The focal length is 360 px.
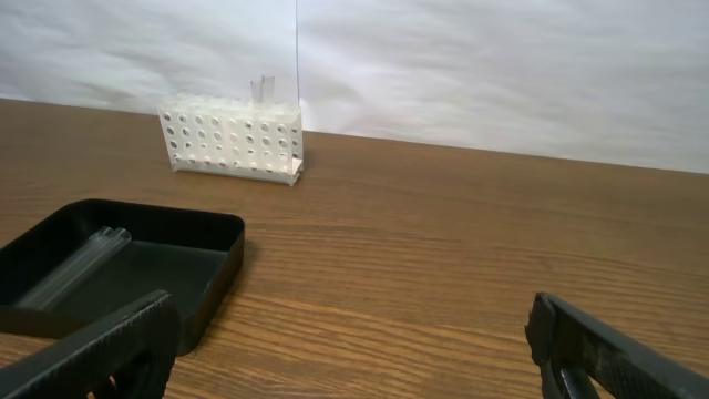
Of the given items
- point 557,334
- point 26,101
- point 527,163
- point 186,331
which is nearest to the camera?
point 557,334

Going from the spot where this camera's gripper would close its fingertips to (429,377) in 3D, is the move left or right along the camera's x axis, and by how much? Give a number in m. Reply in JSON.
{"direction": "right", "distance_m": 0.057}

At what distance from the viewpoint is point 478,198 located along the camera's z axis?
48.9 cm

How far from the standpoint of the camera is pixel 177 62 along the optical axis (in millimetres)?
631

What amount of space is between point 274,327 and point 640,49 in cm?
60.7

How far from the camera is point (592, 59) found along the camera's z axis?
52.5cm

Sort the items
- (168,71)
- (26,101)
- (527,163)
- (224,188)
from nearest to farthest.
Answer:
(224,188) < (527,163) < (168,71) < (26,101)

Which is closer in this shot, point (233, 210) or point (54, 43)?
point (233, 210)

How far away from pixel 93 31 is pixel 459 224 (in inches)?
27.13

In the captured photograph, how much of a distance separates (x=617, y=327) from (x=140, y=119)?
0.772m

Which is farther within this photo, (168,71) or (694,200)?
(168,71)

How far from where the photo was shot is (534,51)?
532mm

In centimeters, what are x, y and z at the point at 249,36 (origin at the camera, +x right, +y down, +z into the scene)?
(-16.7, -27.1, 58.6)

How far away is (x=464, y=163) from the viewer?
1.884ft

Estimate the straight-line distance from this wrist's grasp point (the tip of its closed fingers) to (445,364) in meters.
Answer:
0.215

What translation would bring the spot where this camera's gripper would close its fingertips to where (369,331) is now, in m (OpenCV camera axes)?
(0.014, 0.077, 0.202)

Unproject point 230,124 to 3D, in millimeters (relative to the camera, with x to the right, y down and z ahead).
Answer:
(-156, -101, 464)

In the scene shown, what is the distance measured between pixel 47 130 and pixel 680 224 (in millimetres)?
965

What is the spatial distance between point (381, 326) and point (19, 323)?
27.7 cm

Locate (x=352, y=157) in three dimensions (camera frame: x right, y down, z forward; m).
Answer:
(0.000, -0.071, 0.575)

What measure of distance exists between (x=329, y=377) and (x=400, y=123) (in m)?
0.456

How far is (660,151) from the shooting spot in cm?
58.0

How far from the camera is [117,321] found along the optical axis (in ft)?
0.260

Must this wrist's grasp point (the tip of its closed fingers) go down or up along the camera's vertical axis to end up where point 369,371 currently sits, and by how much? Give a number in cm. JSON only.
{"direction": "down", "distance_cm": 9.6}

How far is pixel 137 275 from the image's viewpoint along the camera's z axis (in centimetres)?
34.0

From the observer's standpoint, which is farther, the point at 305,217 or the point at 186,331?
the point at 305,217

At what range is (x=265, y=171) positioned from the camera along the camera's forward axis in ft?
1.613
